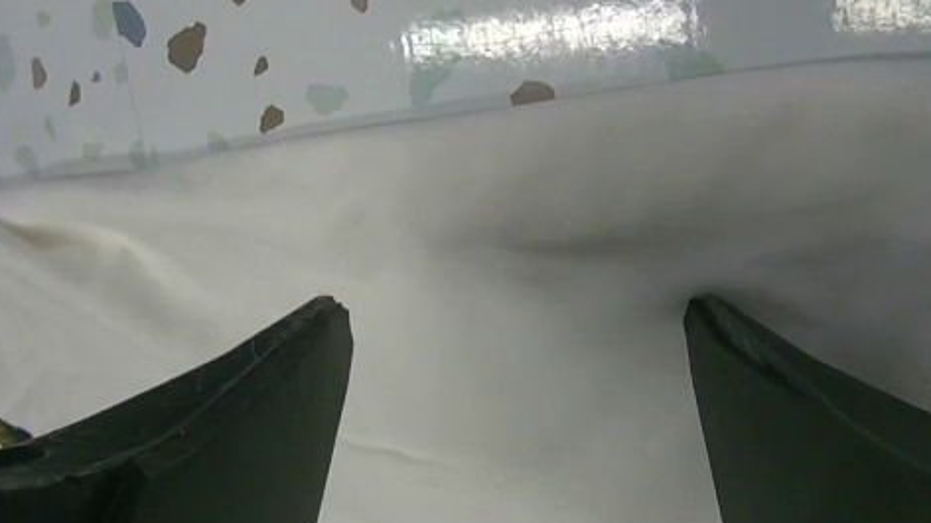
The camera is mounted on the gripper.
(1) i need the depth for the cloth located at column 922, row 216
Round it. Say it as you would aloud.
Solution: thirteen centimetres
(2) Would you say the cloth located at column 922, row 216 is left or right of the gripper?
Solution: right
